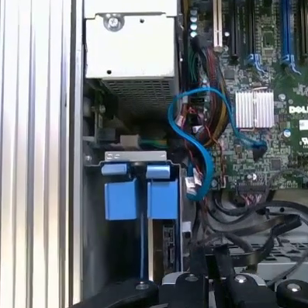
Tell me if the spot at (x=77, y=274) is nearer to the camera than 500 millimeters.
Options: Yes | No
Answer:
Yes
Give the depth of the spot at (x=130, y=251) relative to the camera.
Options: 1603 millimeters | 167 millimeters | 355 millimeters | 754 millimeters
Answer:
355 millimeters
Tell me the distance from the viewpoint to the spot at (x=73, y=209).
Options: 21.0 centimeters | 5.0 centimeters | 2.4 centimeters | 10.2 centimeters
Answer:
21.0 centimeters
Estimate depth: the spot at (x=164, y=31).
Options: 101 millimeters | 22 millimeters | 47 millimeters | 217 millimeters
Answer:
217 millimeters
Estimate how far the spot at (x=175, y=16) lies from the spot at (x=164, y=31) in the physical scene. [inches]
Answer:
0.5 inches
